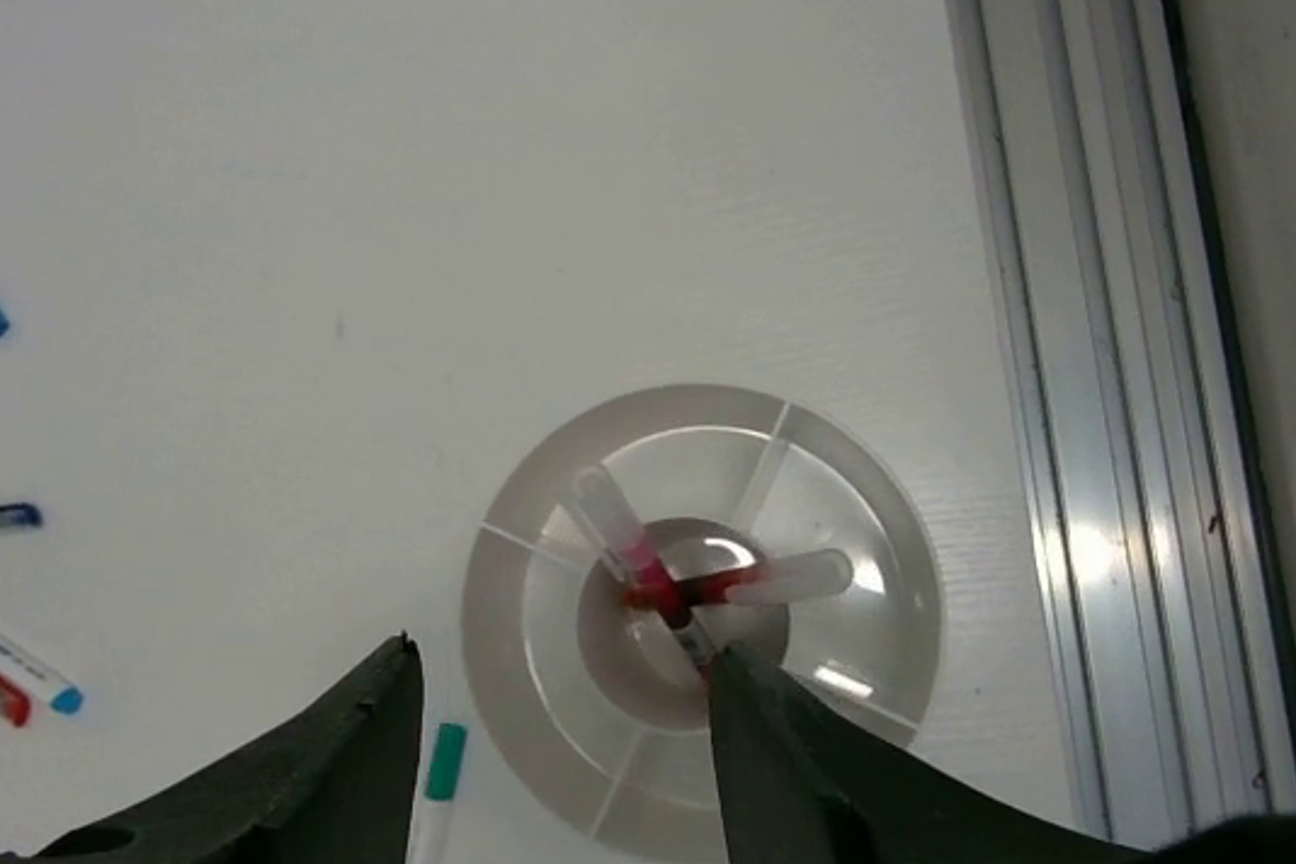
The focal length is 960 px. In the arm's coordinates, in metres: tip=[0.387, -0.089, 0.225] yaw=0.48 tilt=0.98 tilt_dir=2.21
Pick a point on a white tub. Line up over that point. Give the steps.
White tub: at (857, 510)
Going straight down, the gripper lands at: (676, 642)
Gap right in the image ≈ 0.053 m
Gap up in the image ≈ 0.039 m
Image right, in the arm's axes = (cos(yaw), sin(yaw)) = (cos(0.48), sin(0.48)) = (0.887, 0.462)
Image up, in the arm's axes = (-sin(yaw), cos(yaw)) = (-0.462, 0.887)
Move = gap right × image right + gap up × image up = 0.053 × (0.887, 0.462) + 0.039 × (-0.462, 0.887) = (0.029, 0.059) m
New position = tip + move = (0.387, -0.089) + (0.029, 0.059) = (0.416, -0.030) m
Length of the move = √(0.029² + 0.059²) = 0.066 m
Lined up to begin with (within 0.02 m)? 0.066 ≥ 0.02, so no
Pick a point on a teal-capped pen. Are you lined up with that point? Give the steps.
Teal-capped pen: at (425, 853)
Going straight down, the gripper lands at: (676, 642)
Gap right in the image ≈ -0.119 m
Gap up in the image ≈ -0.089 m
Image right, in the arm's axes = (cos(yaw), sin(yaw)) = (cos(0.48), sin(0.48)) = (0.887, 0.462)
Image up, in the arm's axes = (-sin(yaw), cos(yaw)) = (-0.462, 0.887)
Move = gap right × image right + gap up × image up = -0.119 × (0.887, 0.462) + (-0.089) × (-0.462, 0.887) = (-0.064, -0.134) m
New position = tip + move = (0.387, -0.089) + (-0.064, -0.134) = (0.323, -0.223) m
Length of the move = √((-0.064)² + (-0.134)²) = 0.148 m
Lined up (within 0.02 m)? 0.148 ≥ 0.02, so no
